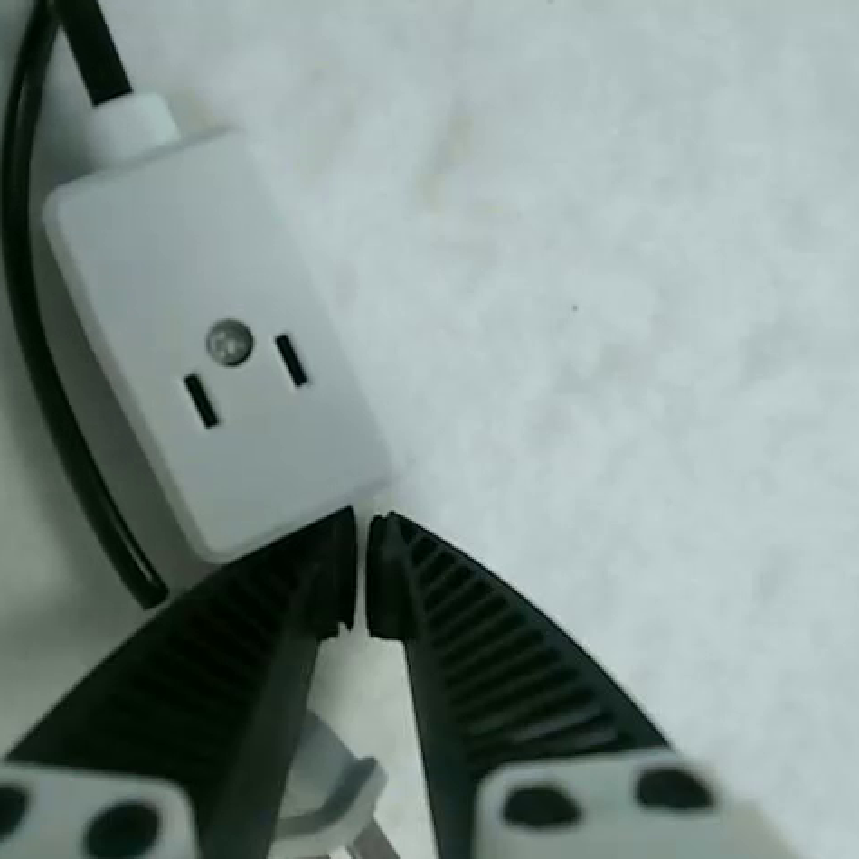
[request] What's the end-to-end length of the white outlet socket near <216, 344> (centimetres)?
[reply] 5.2 cm
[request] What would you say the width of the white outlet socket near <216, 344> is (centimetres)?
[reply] 2.9 cm
